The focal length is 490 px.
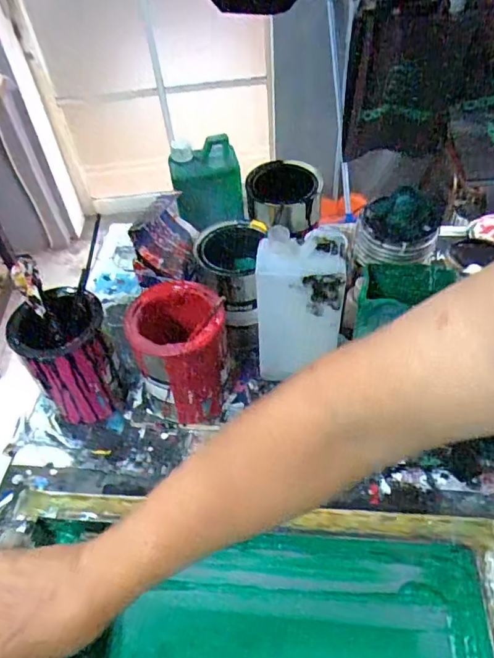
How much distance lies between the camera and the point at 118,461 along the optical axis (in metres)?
0.61

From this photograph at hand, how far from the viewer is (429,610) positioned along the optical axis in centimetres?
48.6

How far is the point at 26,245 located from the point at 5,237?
0.13 m

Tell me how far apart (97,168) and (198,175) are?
164.7cm

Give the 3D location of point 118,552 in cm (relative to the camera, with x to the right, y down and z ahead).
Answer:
(-9.4, 16.3, 36.1)

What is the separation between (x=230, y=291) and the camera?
61.4 centimetres

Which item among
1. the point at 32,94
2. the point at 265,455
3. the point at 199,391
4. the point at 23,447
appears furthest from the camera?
the point at 32,94

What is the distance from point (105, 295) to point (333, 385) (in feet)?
1.85

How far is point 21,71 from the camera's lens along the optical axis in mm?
1744

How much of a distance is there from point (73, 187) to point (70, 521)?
1904 millimetres

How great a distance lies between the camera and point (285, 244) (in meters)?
0.51

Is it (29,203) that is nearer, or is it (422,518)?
(422,518)

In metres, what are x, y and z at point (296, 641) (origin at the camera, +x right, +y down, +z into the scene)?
(0.048, 0.306, 0.485)

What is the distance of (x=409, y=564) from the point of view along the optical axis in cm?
51.1

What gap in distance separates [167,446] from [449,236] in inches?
23.61

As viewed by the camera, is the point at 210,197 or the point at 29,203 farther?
the point at 29,203

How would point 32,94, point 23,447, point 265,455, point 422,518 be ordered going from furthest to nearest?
point 32,94 > point 23,447 > point 422,518 > point 265,455

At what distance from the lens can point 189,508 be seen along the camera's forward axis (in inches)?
13.76

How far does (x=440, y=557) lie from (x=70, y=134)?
202.4cm

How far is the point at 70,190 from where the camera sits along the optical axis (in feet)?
7.03

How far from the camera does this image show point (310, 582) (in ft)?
1.68

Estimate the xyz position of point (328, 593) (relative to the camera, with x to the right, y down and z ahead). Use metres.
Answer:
(0.084, 0.270, 0.505)

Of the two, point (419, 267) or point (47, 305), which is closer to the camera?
point (47, 305)
